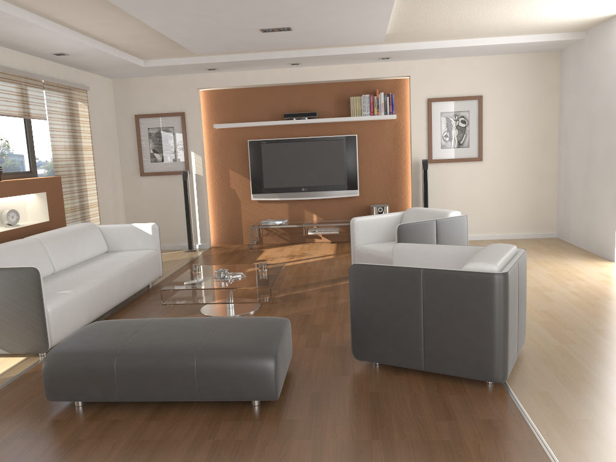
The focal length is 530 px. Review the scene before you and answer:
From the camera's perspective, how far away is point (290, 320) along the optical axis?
170 inches

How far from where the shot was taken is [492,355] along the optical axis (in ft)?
9.41

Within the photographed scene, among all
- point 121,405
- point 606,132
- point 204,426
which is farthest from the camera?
point 606,132

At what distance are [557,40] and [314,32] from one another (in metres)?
3.09

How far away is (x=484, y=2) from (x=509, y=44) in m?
1.90

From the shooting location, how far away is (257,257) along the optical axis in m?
7.05

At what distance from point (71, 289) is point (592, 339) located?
376 centimetres

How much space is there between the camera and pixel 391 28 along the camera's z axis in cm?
566

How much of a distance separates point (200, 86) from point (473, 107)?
382cm

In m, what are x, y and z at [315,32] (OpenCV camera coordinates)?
(0.07, -1.97, 5.29)

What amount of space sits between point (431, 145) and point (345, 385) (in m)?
5.03

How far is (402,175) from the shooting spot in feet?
25.5

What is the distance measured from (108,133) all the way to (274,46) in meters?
2.99

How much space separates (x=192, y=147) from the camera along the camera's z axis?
25.3 feet

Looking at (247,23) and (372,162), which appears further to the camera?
(372,162)

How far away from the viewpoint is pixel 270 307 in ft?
15.4

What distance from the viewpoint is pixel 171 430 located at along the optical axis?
265 cm

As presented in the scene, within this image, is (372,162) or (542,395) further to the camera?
(372,162)

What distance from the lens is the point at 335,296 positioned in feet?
16.2

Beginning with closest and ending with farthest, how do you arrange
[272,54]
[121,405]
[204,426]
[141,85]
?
1. [204,426]
2. [121,405]
3. [272,54]
4. [141,85]

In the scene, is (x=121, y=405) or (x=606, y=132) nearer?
(x=121, y=405)

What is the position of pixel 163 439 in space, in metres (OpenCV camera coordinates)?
(-0.69, 1.00, 2.57)

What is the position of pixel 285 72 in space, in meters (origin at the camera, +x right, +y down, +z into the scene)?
(-0.31, -2.21, 7.44)
